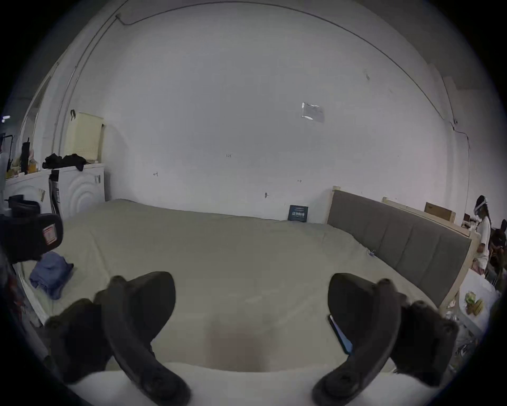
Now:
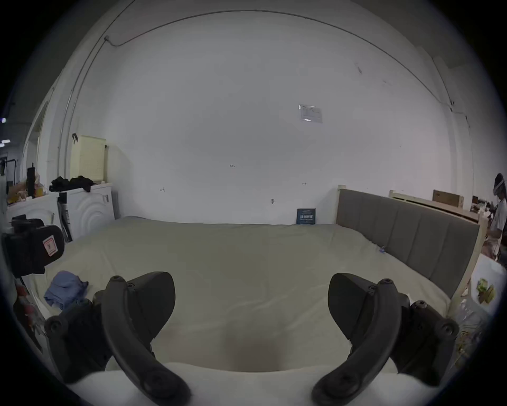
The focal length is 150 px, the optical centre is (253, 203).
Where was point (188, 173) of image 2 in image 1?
[183, 159]
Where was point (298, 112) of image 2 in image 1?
[300, 111]
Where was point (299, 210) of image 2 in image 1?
[291, 206]
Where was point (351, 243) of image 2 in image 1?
[342, 244]
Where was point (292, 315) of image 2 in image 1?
[279, 311]
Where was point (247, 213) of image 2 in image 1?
[239, 205]
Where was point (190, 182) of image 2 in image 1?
[184, 168]
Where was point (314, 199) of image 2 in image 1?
[307, 198]
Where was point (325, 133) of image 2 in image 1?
[326, 133]
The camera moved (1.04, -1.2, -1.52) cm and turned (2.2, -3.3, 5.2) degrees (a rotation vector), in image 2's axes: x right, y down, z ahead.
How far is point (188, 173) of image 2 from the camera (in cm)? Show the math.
In image 1: (183, 159)
Lens distortion: too large to triangulate
Depth ≈ 116.2 cm
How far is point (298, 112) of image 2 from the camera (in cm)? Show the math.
In image 1: (300, 111)
Lens distortion: too large to triangulate
Depth ≈ 110.9 cm
